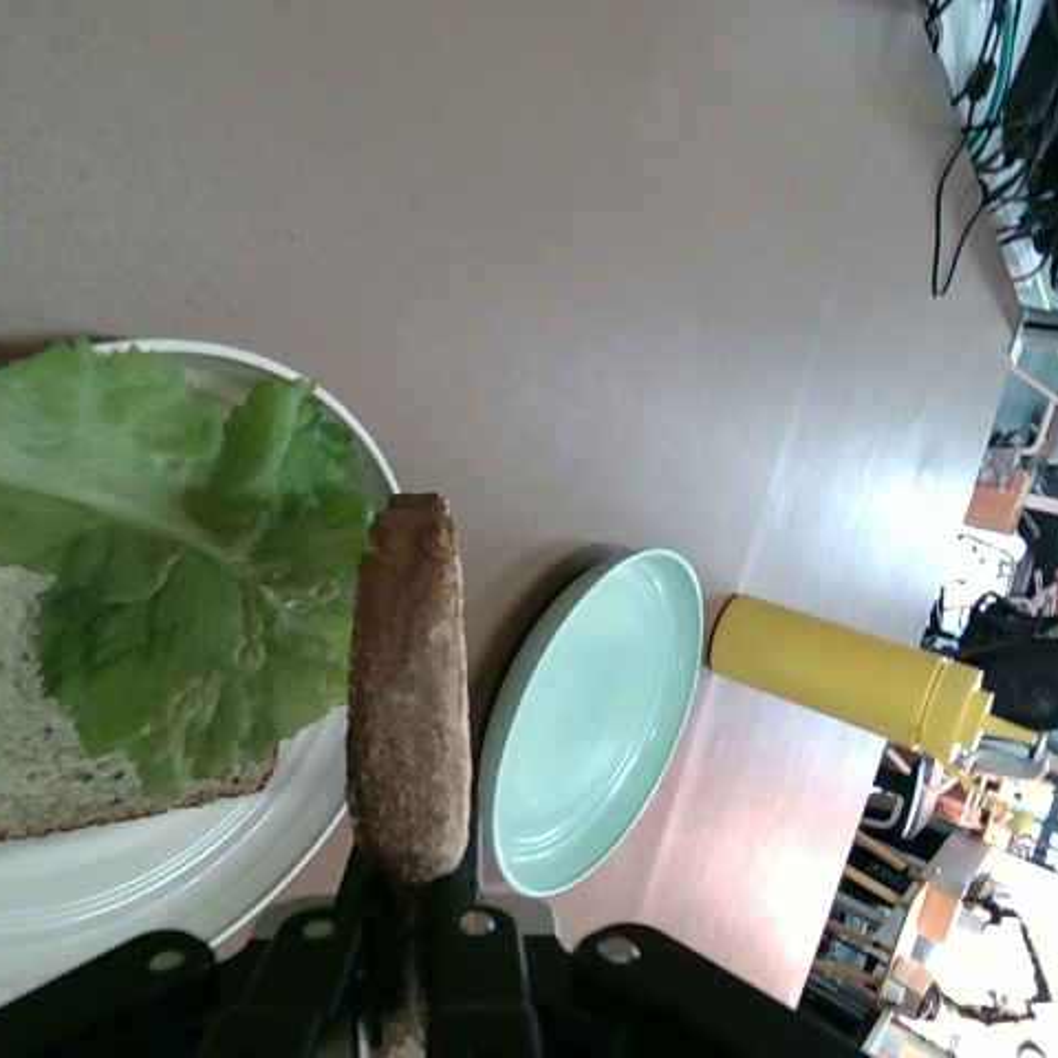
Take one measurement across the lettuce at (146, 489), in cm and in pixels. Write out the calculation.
Real size ~ 10.7 cm
Endpoints: (49, 351), (308, 721)
Apparent size = sqrt((308 - 49)**2 + (721 - 351)**2) = 452 px
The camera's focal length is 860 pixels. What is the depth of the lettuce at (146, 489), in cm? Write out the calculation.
Distance = focal length * real size / apparent size = 860 * 10.7 / 452 = 20.4 cm
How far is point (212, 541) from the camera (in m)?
0.203
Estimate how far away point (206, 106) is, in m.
0.235
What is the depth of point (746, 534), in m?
0.630
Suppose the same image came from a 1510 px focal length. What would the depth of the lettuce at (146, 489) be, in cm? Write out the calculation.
Distance = focal length * real size / apparent size = 1510 * 10.7 / 452 = 35.7 cm
